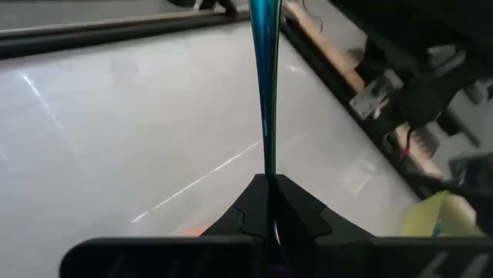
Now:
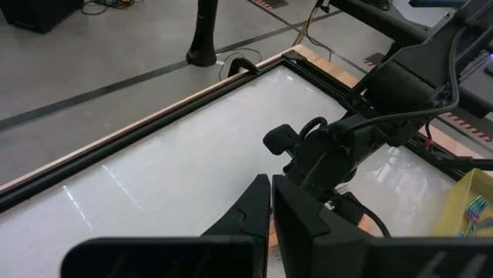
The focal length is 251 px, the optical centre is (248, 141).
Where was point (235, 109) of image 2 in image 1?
[195, 54]
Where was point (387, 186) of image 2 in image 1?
[353, 192]
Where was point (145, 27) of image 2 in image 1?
out of view
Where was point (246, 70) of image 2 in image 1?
[223, 9]
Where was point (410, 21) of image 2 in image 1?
hidden
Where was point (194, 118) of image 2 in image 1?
[133, 50]
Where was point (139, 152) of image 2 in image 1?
[23, 75]
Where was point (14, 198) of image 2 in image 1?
out of view
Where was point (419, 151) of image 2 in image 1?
[392, 158]
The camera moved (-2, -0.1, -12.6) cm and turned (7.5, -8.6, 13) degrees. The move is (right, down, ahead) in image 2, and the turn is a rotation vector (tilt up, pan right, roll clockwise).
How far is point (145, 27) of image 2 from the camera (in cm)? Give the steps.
In image 1: out of view, so can't triangulate
Depth by eye ≈ 232.5 cm
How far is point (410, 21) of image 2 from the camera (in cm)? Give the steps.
In image 1: hidden, so can't triangulate
Depth by eye ≈ 92.6 cm
